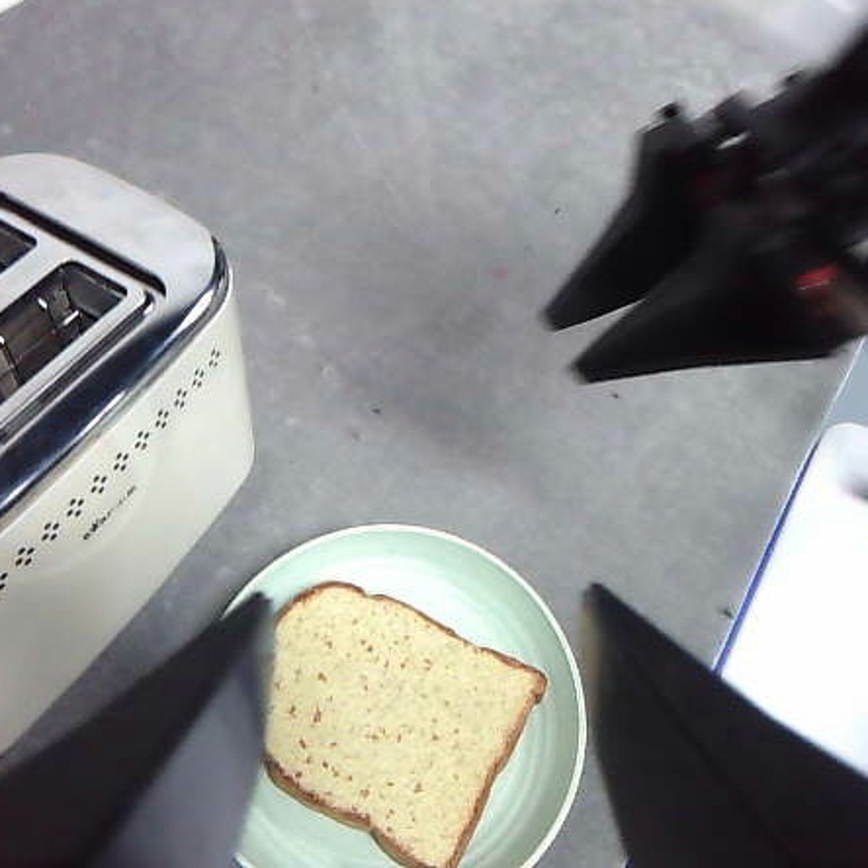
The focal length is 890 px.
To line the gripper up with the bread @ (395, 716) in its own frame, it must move twenty-four centimetres down.
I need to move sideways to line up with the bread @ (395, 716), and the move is two centimetres to the left.
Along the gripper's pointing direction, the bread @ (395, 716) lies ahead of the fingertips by twenty-six centimetres.
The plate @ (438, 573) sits forty-one centimetres from the gripper's fingertips.
